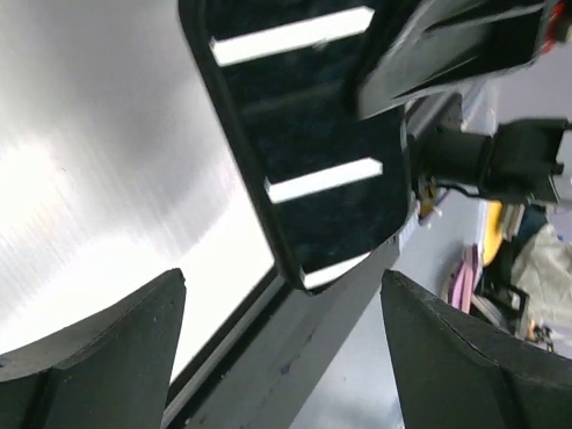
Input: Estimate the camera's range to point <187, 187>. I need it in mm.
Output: 249 mm
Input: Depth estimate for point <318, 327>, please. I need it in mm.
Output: 412 mm
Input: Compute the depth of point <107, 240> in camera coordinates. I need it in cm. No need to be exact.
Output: 21 cm
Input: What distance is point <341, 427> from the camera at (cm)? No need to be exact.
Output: 53 cm
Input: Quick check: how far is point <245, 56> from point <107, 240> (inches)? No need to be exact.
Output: 5 in
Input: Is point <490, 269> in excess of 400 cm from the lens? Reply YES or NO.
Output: NO
